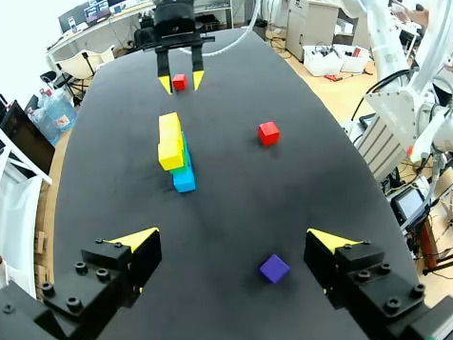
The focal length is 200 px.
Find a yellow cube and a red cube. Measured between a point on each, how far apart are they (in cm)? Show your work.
Yellow cube: pixel (170, 149), depth ≈ 27.8 cm
Red cube: pixel (267, 130), depth ≈ 36.8 cm
Offset across the image ≈ 16.0 cm
Depth offset = 36.8 - 27.8 = 9.0 cm
Distance = √(offset across the image² + depth offset²) = √(16.0² + 9.0²) = 18.4 cm
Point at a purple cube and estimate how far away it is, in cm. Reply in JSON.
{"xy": [274, 269], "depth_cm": 23.4}
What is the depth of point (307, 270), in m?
0.253
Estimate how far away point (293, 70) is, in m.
0.534
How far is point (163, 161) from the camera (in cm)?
27.3
